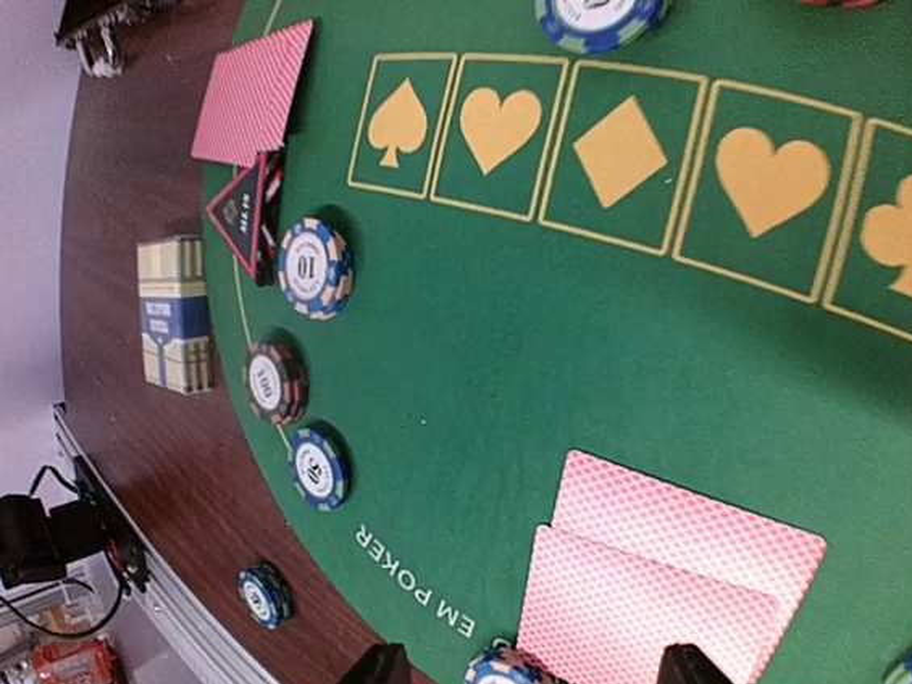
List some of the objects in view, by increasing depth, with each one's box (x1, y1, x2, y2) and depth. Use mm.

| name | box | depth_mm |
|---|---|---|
| red patterned playing card | [552, 450, 826, 684] | 174 |
| blue poker chip | [278, 218, 354, 319] | 209 |
| red patterned playing card | [192, 21, 313, 168] | 224 |
| blue poker chip | [289, 429, 349, 511] | 236 |
| blue and beige box | [137, 237, 213, 394] | 267 |
| blue poker chip | [237, 563, 294, 631] | 283 |

